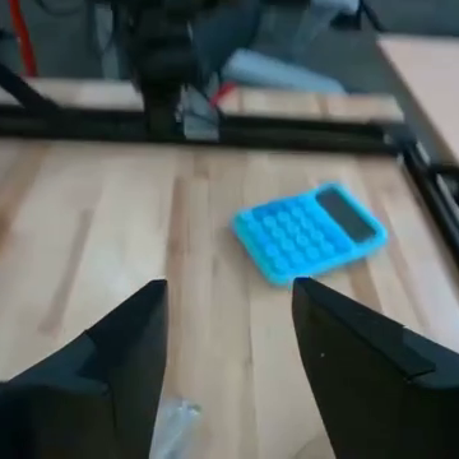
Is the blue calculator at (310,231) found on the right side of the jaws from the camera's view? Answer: Yes
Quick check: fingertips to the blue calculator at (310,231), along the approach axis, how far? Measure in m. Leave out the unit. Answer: 0.344
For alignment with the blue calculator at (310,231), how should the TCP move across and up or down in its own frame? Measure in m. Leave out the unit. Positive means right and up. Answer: [0.111, -0.111]
